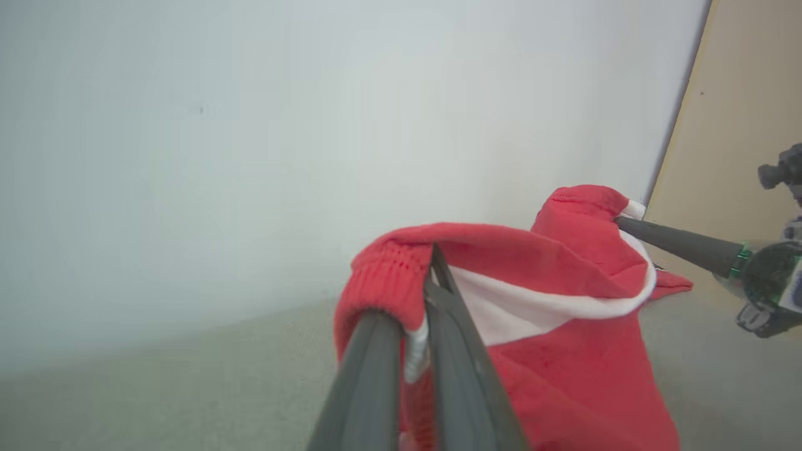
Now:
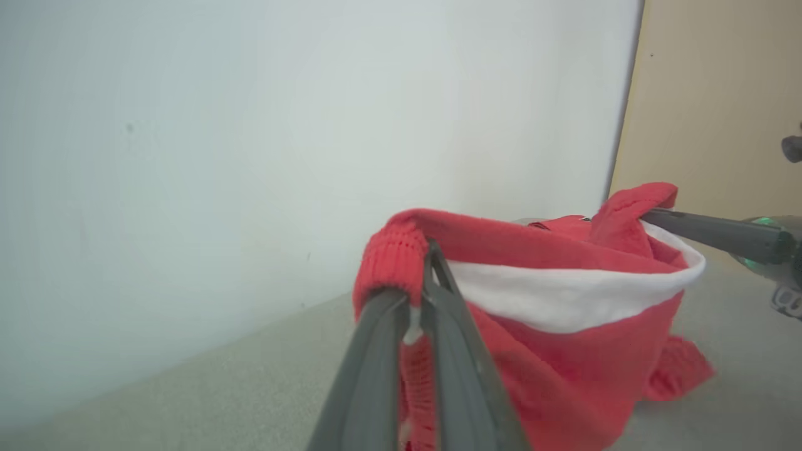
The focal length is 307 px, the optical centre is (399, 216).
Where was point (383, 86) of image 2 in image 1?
[432, 116]
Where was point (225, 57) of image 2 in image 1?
[292, 83]
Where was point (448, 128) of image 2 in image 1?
[490, 159]
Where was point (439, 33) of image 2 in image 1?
[490, 68]
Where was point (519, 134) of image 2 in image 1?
[559, 169]
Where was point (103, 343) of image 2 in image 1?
[149, 337]
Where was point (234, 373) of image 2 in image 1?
[275, 385]
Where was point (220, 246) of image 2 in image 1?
[266, 256]
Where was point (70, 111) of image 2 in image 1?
[151, 122]
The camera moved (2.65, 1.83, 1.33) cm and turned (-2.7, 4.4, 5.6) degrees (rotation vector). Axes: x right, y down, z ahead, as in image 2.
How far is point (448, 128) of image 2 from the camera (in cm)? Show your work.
Match in image 1: (490, 159)
Lens distortion: small
With the camera's turn undone = (490, 159) rotated by (2.7, -4.4, -5.6) degrees = (459, 138)
Parallax in x = 459 - 448 = 11 px
Pixels from centre = 459 - 399 = 60 px
Depth = (focal length * move right - pixels from centre * move ahead) / parallax = (307 * 2.65 - 60 * 1.33) / 11 = (813.55 - 79.8) / 11 = 733.75 / 11 = 66.7 cm
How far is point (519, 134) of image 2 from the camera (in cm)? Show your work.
Match in image 1: (559, 169)
Lens distortion: small
With the camera's turn undone = (559, 169) rotated by (2.7, -4.4, -5.6) degrees = (526, 142)
Parallax in y = 142 - 134 = 8 px, too small to triangulate
Estimated depth ≈ 82.6 cm
